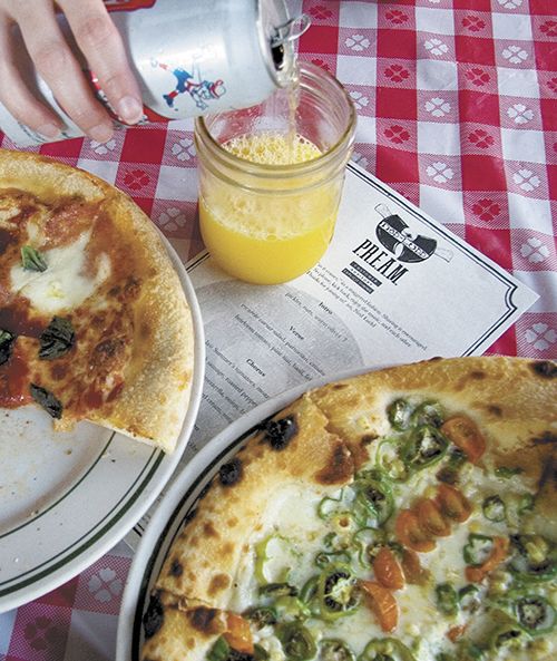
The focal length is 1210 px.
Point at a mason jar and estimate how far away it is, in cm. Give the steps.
Location: (275, 178)
Edges: (237, 276), (318, 67)
Apparent size = √((318 - 237)² + (276 - 67)²) = 224 px
Actual size ≈ 11.5 cm
Distance = focal length · actual size / apparent size = 1210 · 11.5 / 224 = 62.1 cm
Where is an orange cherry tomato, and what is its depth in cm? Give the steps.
Location: (382, 604)
Edges: (370, 581), (393, 629)
Apparent size = √((393 - 370)² + (629 - 581)²) = 53 px
Actual size ≈ 2.3 cm
Distance = focal length · actual size / apparent size = 1210 · 2.3 / 53 = 52.5 cm
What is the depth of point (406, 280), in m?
0.670
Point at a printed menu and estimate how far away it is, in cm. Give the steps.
Location: (348, 307)
Edges: (130, 534), (485, 256)
Apparent size = √((485 - 130)² + (534 - 256)²) = 451 px
Actual size ≈ 24.4 cm
Distance = focal length · actual size / apparent size = 1210 · 24.4 / 451 = 65.5 cm
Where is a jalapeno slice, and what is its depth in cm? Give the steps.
Location: (338, 592)
Edges: (334, 619), (340, 565)
Apparent size = √((340 - 334)² + (619 - 565)²) = 54 px
Actual size ≈ 2.3 cm
Distance = focal length · actual size / apparent size = 1210 · 2.3 / 54 = 51.5 cm
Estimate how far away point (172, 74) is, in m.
0.498
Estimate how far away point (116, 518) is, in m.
0.536
